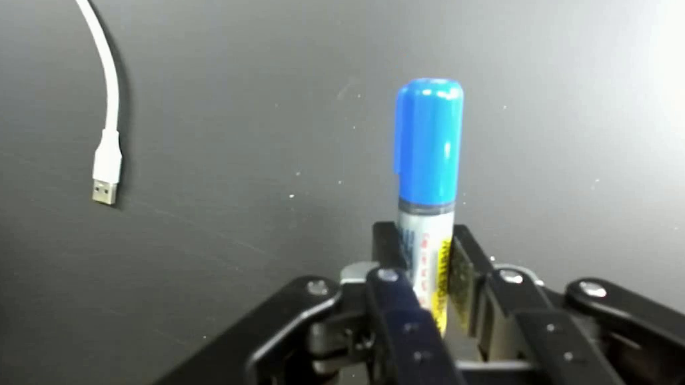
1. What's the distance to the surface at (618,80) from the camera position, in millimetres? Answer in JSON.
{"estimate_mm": 282}
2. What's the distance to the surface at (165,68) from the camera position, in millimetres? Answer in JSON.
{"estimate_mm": 273}
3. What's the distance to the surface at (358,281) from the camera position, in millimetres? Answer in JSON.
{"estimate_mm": 137}
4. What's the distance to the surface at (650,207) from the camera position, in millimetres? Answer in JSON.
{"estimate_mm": 286}
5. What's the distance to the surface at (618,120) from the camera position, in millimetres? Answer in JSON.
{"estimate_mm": 283}
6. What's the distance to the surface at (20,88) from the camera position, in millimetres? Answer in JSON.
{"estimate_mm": 270}
